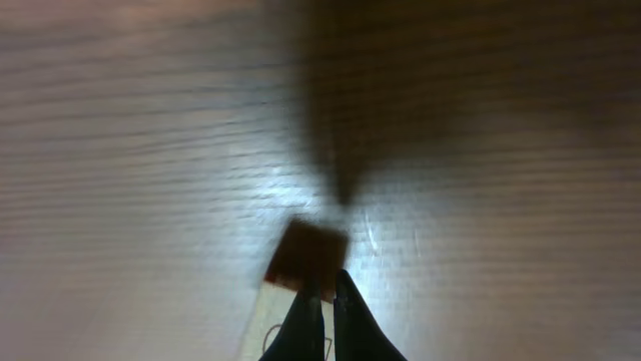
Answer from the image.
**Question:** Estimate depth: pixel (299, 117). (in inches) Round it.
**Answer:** 4 inches.

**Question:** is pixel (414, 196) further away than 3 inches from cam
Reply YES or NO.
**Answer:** YES.

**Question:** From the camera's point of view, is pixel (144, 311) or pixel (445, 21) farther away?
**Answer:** Pixel (144, 311).

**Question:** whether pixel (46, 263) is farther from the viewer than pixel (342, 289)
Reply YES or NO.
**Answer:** YES.

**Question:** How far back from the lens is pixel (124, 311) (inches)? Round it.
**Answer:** 5 inches.

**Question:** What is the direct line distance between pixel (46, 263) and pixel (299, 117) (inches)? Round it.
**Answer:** 5 inches.

